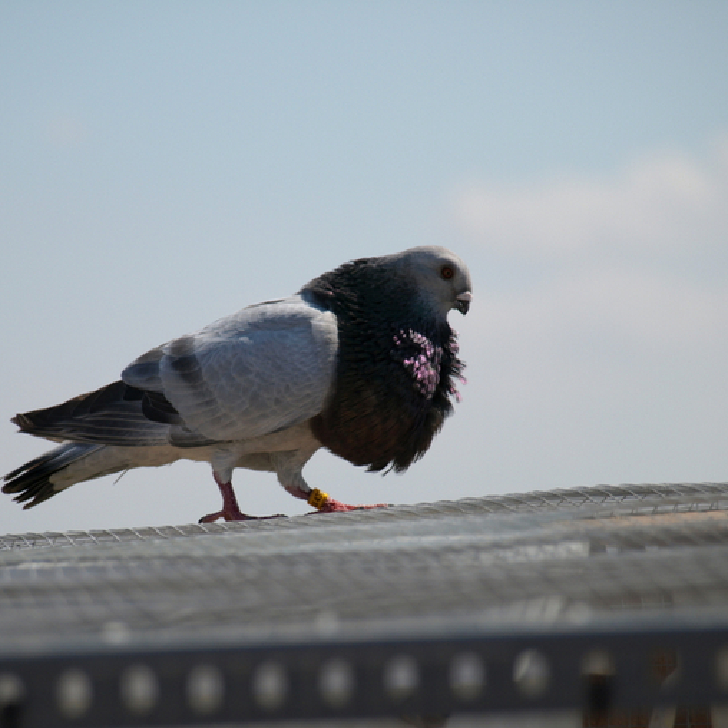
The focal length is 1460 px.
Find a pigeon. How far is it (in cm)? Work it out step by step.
Pixel: (277, 389)
Edges: (2, 479), (466, 311)
Apparent span = sqrt((466 - 2)**2 + (479 - 311)**2) = 493 px
True span ~ 31.5 cm
Distance from the camera = focal length * true span / apparent span = 1460 * 31.5 / 493 = 93.3 cm
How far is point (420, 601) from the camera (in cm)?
52.0
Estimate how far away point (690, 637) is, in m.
0.47
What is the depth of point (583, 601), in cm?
52.3
